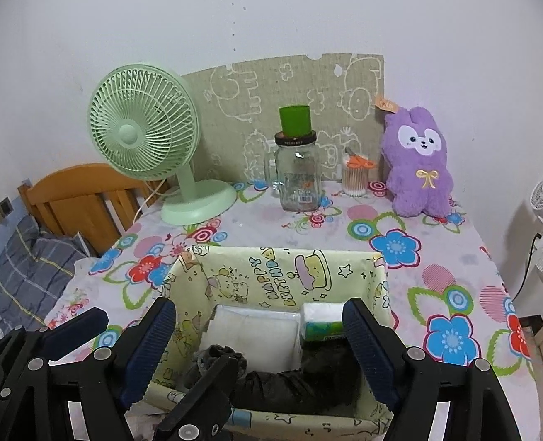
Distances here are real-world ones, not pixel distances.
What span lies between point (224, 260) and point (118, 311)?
21.0 centimetres

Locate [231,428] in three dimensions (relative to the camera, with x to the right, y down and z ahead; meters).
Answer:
(-0.026, 0.147, 0.135)

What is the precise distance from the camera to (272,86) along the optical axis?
483 millimetres

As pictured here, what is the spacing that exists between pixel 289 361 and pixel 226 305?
108 mm

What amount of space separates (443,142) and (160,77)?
500 mm

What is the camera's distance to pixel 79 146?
0.639m

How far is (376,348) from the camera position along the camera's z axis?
0.078 metres

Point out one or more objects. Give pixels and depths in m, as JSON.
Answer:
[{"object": "white folded pack", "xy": [252, 331], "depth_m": 0.244}, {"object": "black crumpled cloth", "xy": [302, 385], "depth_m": 0.170}, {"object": "tissue pack", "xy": [321, 325], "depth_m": 0.184}, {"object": "purple plush bunny", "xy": [420, 161], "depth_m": 0.386}, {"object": "yellow cartoon-print fabric bin", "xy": [281, 269], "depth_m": 0.241}]

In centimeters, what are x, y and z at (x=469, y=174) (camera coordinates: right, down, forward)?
(48.0, -11.8, 47.4)

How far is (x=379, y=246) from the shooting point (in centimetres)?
36.3

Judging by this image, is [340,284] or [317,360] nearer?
[317,360]

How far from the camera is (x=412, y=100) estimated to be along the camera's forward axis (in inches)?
16.99

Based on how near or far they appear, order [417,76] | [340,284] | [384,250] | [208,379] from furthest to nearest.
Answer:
1. [417,76]
2. [384,250]
3. [340,284]
4. [208,379]

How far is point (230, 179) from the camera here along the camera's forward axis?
24.77 inches

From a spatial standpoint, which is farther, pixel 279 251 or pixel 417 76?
pixel 417 76

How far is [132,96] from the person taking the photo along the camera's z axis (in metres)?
0.309

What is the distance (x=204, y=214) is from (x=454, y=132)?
57.4cm

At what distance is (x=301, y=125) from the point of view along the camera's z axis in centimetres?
39.5
